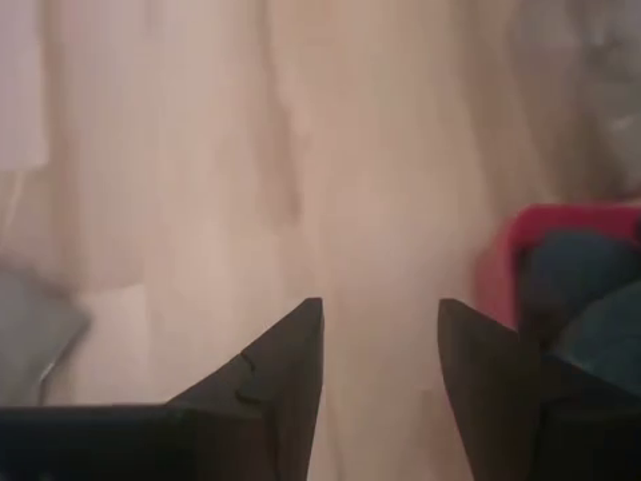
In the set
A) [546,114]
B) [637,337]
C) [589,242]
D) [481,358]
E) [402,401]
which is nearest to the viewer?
[481,358]

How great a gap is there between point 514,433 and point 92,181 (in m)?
0.257

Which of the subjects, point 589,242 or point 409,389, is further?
point 409,389

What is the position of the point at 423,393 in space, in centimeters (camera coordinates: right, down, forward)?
(5.6, 8.2, 22.9)

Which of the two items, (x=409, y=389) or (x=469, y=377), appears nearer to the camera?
(x=469, y=377)

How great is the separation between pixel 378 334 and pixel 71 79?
0.236 metres

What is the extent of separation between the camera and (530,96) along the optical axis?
257 millimetres

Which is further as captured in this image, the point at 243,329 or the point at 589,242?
the point at 243,329

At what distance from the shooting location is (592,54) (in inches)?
10.28

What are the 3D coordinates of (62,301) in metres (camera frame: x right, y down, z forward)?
(-0.141, 0.033, 0.244)

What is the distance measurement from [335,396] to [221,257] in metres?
0.099

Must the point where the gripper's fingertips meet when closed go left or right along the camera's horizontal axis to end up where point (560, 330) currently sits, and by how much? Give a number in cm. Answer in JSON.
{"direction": "right", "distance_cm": 8.1}

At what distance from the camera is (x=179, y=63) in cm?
26.8

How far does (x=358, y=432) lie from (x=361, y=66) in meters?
0.211

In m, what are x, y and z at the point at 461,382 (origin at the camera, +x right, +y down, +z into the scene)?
(0.029, 0.030, 0.088)

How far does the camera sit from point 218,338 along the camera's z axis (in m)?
0.238

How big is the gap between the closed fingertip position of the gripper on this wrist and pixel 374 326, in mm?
132

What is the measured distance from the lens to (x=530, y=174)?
9.79 inches

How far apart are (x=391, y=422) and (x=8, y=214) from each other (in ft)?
0.797

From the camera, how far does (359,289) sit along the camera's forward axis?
0.788 ft

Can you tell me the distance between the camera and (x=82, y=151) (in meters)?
0.260

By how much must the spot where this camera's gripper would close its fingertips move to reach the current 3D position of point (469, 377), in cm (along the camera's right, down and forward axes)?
(1.2, 0.8, -2.5)

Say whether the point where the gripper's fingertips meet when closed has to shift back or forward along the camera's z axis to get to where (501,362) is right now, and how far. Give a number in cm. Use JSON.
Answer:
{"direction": "back", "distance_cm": 3.8}

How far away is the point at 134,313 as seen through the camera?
24.2 centimetres

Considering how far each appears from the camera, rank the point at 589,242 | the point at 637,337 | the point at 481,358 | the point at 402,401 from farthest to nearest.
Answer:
the point at 402,401 → the point at 589,242 → the point at 637,337 → the point at 481,358

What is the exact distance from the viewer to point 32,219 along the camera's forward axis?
25.3 centimetres

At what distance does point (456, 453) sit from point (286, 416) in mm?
197
